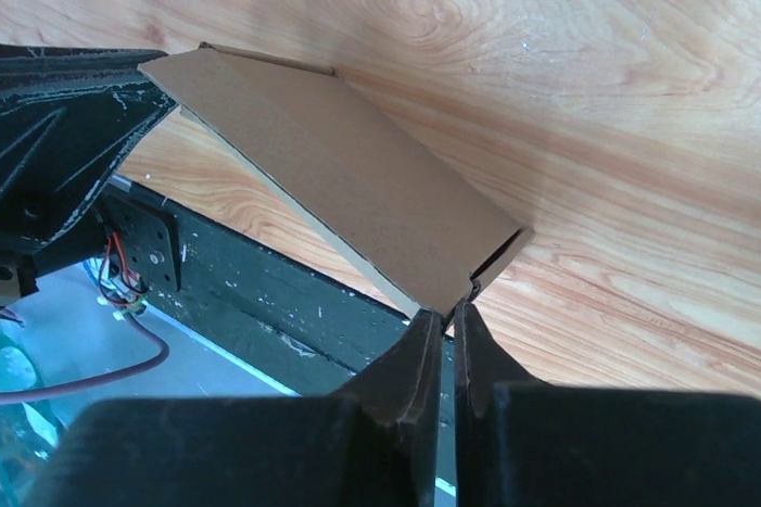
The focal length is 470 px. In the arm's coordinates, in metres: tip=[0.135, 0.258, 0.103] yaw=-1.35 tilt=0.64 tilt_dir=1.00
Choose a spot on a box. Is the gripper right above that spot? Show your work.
Box: at (349, 174)
Where the gripper would land: (496, 248)
Offset right in the image ≈ -0.041 m
Offset up in the image ≈ 0.037 m
Image right, in the arm's axes = (cos(yaw), sin(yaw)) = (cos(-1.35), sin(-1.35)) = (0.219, -0.976)
Image up, in the arm's axes = (-sin(yaw), cos(yaw)) = (0.976, 0.219)
Move = offset right × image right + offset up × image up = -0.041 × (0.219, -0.976) + 0.037 × (0.976, 0.219) = (0.027, 0.048) m
New position = tip + move = (0.135, 0.258) + (0.027, 0.048) = (0.162, 0.306) m
Length of the move = √(0.027² + 0.048²) = 0.055 m
Lined up (within 0.02 m)? 0.055 ≥ 0.02, so no
